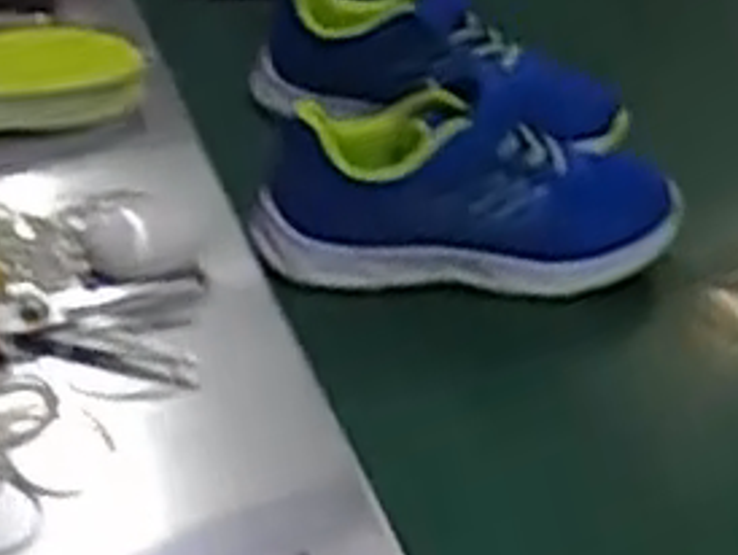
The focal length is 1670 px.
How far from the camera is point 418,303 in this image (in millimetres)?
827

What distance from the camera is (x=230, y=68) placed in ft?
4.134

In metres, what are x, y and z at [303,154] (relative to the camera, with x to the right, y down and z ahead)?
(-0.032, -0.060, 0.825)

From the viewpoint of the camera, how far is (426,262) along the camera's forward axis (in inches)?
32.11

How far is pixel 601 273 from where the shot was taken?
2.752 ft

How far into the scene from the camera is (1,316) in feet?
2.310

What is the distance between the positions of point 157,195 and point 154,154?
0.134ft

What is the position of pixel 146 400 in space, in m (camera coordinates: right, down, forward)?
(-0.089, 0.049, 0.682)

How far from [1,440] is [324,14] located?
1.421 feet

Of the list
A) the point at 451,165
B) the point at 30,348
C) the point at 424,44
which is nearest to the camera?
the point at 30,348

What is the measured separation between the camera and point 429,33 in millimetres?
939

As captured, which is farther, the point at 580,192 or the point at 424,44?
the point at 424,44

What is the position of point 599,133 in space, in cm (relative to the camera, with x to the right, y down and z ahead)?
(13.2, -8.3, 95.3)

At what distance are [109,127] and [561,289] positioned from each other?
256 mm

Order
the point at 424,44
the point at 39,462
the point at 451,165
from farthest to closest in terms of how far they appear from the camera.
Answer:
the point at 424,44, the point at 451,165, the point at 39,462

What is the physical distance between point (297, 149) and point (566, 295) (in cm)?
15.3

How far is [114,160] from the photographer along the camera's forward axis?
0.853 m

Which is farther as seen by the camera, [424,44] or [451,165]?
[424,44]

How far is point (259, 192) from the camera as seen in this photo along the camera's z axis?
0.835 m

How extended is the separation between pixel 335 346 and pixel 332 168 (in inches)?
3.46

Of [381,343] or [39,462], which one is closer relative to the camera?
[39,462]

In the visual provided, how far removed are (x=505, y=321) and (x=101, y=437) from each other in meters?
0.250

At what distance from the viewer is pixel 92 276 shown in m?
0.755
